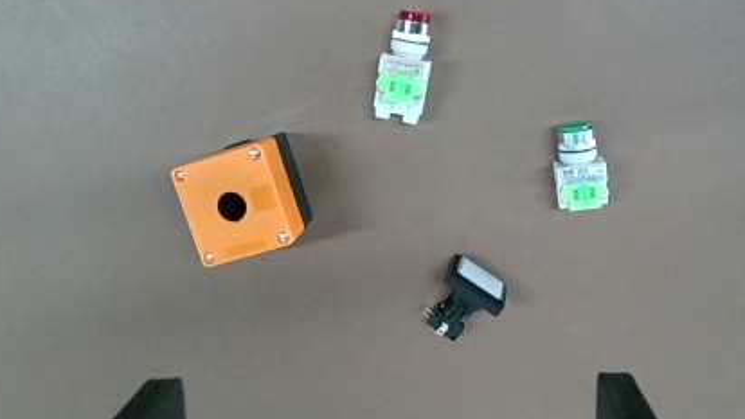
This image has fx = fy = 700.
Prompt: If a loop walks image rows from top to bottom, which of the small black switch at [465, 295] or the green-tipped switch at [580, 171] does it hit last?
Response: The small black switch.

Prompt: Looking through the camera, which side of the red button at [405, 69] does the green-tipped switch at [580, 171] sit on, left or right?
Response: Right.

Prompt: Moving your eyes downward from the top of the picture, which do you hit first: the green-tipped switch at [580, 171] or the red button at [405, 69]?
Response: The red button.

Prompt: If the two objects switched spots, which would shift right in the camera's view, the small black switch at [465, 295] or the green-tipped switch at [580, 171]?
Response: The small black switch.

